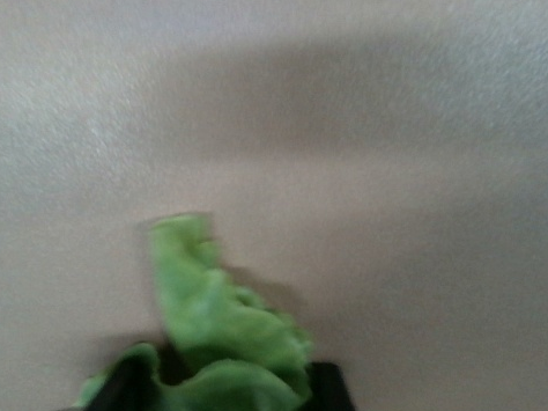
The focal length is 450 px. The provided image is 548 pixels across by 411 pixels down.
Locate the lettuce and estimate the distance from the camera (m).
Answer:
(219, 406), 0.127 m

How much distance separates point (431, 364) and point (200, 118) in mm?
108

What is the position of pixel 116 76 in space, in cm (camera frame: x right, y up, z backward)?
(-4.5, 3.6, -12.6)

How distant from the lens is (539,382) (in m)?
0.15

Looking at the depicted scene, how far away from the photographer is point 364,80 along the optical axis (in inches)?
5.06

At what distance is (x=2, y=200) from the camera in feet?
0.43

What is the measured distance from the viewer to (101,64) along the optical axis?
0.12 meters

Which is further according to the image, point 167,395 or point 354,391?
point 354,391

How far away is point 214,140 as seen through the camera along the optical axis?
13.0 centimetres

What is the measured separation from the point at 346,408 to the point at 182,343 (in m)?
0.05

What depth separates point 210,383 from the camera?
125 mm

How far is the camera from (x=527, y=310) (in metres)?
0.14

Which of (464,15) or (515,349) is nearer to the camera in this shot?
(464,15)

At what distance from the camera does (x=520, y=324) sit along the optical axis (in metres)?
0.15

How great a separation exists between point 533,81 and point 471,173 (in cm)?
3.0

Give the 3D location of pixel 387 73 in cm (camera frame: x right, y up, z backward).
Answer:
(3.2, 3.7, -12.9)

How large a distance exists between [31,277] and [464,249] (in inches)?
5.34
